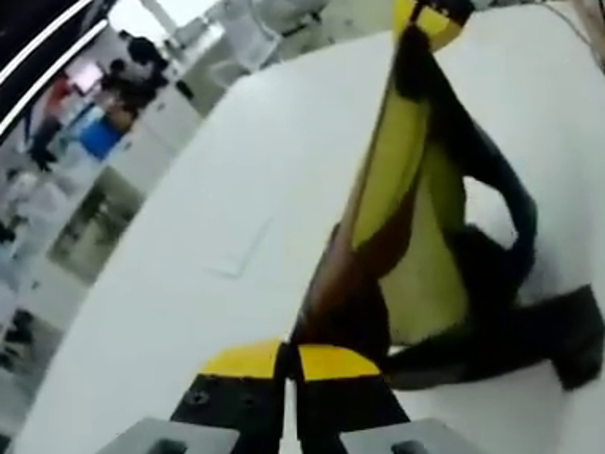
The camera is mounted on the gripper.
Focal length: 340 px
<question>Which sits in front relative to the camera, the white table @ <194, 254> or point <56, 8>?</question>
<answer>The white table @ <194, 254> is closer.</answer>
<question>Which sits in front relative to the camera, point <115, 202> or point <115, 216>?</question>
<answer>Point <115, 202> is closer.</answer>
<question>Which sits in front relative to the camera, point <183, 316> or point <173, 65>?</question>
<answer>Point <183, 316> is closer.</answer>
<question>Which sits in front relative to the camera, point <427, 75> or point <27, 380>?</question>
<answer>Point <427, 75> is closer.</answer>
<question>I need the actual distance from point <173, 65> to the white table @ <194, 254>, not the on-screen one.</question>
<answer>~3.09 m</answer>
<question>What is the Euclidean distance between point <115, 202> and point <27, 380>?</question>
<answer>Close to 1.88 m.</answer>
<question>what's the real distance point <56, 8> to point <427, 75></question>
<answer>Just about 5.74 m.</answer>
